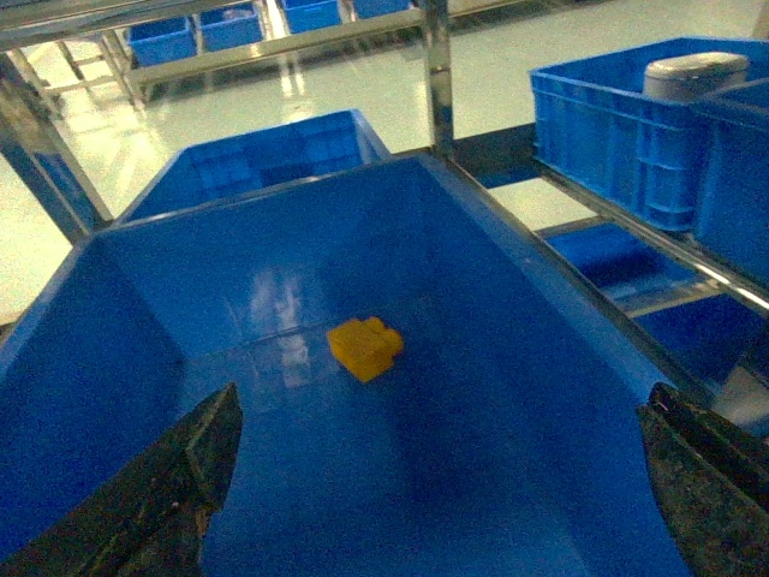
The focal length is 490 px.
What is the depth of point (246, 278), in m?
0.521
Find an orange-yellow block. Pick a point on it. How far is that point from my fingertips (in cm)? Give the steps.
Where the fingertips would meet: pixel (435, 409), depth ≈ 10.0 cm
Orange-yellow block: pixel (364, 345), depth ≈ 47.8 cm
Ahead = object depth - fingertip depth = 47.8 - 10.0 = 37.8 cm
Right of the fingertips ≈ -3.7 cm
Down from the fingertips ≈ 2.3 cm
Total distance = √(ahead² + right² + down²) = √(37.8² + (-3.7)² + 2.3²) = 38.1 cm
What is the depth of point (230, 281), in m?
0.519
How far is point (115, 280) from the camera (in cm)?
47.0
